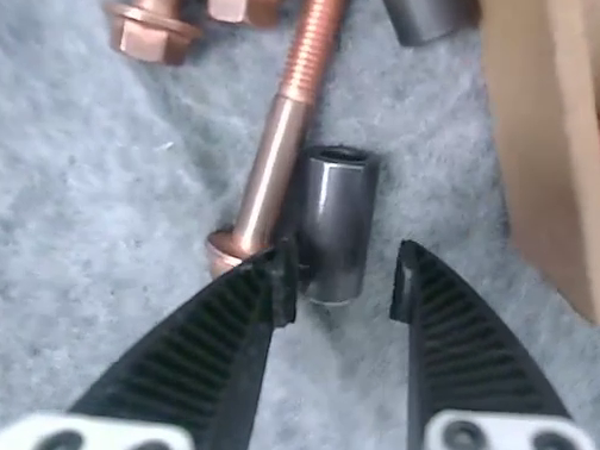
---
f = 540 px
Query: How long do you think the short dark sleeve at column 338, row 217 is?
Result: The longest side of the short dark sleeve at column 338, row 217 is approximately 1.5 inches.
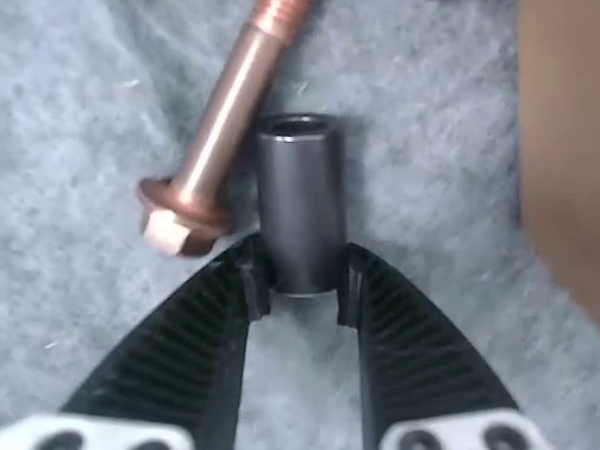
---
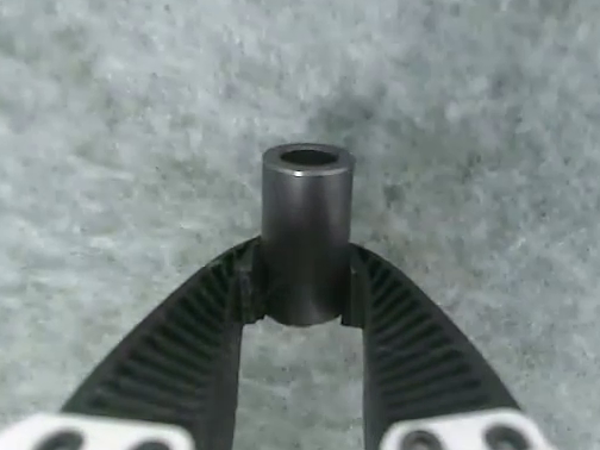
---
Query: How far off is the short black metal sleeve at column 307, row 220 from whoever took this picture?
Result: The short black metal sleeve at column 307, row 220 sits 4.4 inches from the camera.
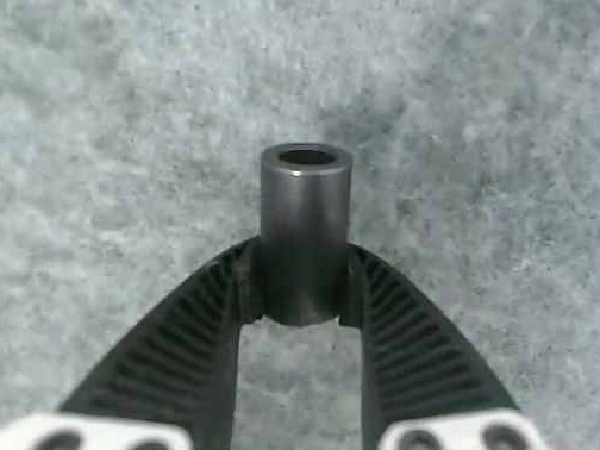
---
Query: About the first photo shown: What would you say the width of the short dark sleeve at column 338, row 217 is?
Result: The estimated width of the short dark sleeve at column 338, row 217 is 0.7 inches.
